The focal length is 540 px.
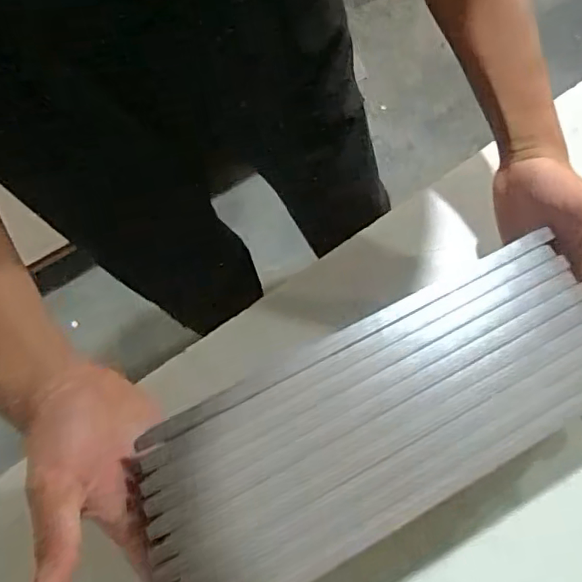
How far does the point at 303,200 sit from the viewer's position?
955 millimetres

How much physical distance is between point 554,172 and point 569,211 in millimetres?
32

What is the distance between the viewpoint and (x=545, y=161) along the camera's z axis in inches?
14.93

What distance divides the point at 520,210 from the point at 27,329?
36.4 cm

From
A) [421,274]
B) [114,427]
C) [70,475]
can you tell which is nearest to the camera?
[70,475]

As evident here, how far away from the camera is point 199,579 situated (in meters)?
0.36

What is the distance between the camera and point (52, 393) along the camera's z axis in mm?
384

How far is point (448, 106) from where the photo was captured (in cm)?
156.5

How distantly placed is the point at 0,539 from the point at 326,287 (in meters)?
0.34

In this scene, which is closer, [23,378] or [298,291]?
[23,378]

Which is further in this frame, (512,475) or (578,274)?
(512,475)

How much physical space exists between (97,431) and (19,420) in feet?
0.15

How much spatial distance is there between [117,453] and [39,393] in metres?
0.07

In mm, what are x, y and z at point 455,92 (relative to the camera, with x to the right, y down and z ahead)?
(517, -628, 1556)

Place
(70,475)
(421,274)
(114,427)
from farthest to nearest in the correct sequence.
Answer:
(421,274) → (114,427) → (70,475)

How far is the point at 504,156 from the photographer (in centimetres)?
40.9

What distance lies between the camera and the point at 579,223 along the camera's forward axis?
1.180ft

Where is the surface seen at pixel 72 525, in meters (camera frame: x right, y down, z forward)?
(-0.119, 0.127, 0.354)

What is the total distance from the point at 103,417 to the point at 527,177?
35.0 centimetres

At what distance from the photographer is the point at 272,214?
139.9cm

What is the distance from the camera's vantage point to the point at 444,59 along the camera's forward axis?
1584 mm

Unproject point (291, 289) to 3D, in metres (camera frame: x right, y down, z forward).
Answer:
(0.003, -0.006, 0.544)

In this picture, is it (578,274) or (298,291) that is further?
(298,291)
